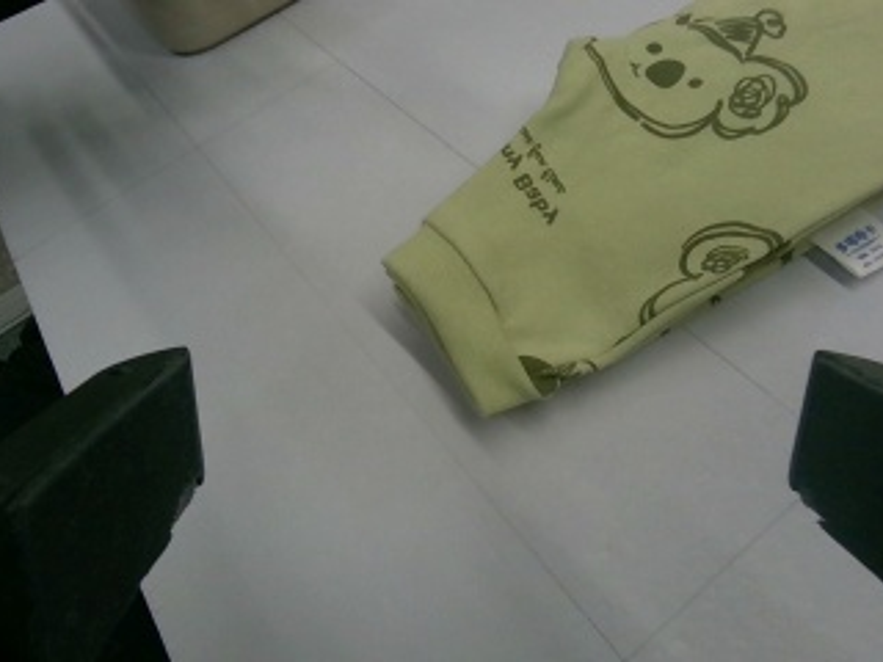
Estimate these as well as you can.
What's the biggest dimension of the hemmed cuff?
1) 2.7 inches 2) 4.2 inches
1)
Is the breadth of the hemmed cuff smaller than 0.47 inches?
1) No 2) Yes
1)
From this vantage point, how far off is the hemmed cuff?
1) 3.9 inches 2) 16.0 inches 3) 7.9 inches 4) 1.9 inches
3)
